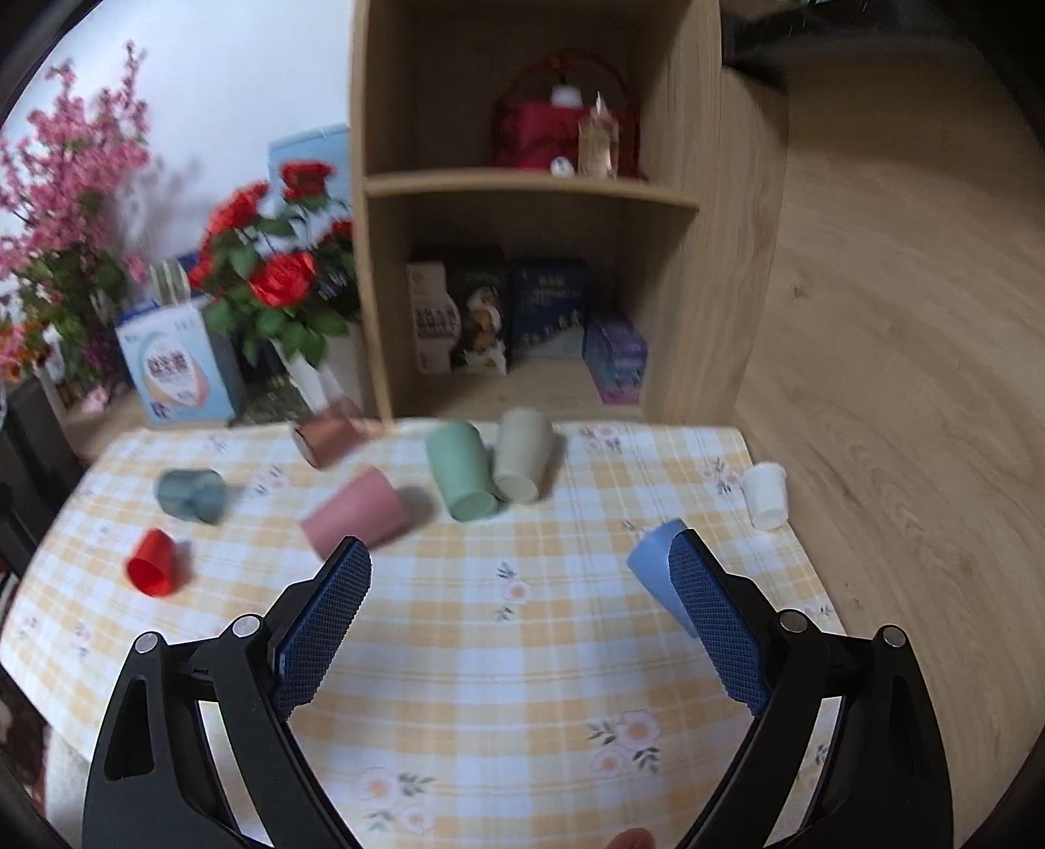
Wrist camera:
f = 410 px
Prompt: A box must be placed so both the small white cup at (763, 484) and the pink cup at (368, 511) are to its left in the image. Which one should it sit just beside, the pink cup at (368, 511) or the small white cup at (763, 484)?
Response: the small white cup

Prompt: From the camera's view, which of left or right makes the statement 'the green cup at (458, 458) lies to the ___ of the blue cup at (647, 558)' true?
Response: left

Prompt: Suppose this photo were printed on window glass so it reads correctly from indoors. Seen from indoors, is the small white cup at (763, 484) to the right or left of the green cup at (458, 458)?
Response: right

